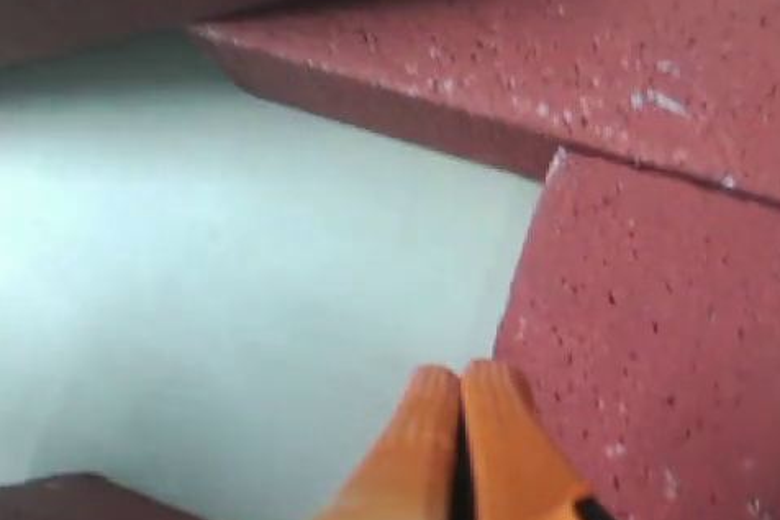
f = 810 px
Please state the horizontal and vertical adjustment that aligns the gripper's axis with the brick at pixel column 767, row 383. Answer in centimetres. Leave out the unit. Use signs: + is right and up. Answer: [6.7, -2.7]
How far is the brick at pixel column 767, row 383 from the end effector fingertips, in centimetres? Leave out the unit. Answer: 8.9
